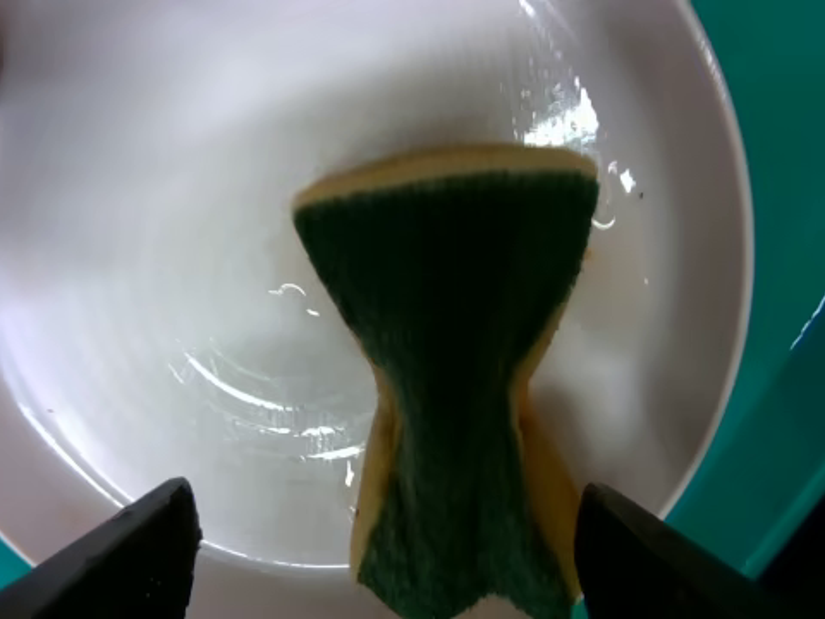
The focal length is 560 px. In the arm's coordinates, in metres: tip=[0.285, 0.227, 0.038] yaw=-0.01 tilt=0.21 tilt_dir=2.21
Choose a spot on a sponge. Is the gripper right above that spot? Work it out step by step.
Sponge: pixel (451, 379)
Spot straight below the gripper: (405, 406)
Error right in the picture ≈ 0.011 m
Error up in the picture ≈ 0.019 m
Picture right, in the arm's axes = (cos(yaw), sin(yaw)) = (cos(-0.01), sin(-0.01)) = (1.000, -0.010)
Picture up, in the arm's axes = (-sin(yaw), cos(yaw)) = (0.010, 1.000)
Move = error right × picture right + error up × picture up = 0.011 × (1.000, -0.010) + 0.019 × (0.010, 1.000) = (0.011, 0.019) m
Target = tip + move = (0.285, 0.227) + (0.011, 0.019) = (0.296, 0.246) m
Length of the move = √(0.011² + 0.019²) = 0.022 m
Lined up (within 0.02 m)? 0.022 ≥ 0.02, so no
